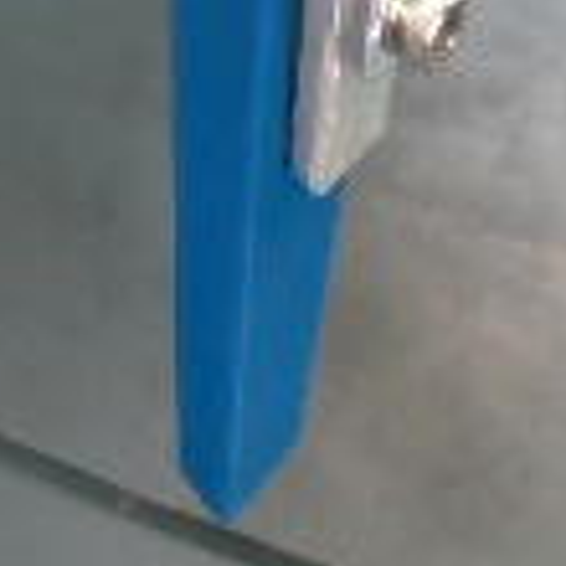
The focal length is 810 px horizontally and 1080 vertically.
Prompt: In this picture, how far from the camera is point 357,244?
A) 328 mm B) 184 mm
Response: A

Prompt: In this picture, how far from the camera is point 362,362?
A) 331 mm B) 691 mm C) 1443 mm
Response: A

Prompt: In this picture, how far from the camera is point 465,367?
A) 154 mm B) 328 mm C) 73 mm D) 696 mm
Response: B

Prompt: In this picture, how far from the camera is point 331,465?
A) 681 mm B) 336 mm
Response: B

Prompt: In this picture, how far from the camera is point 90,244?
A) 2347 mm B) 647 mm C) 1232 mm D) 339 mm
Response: D

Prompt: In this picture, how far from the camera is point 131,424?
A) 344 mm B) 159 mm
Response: A

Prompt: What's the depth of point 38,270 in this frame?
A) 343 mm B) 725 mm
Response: A

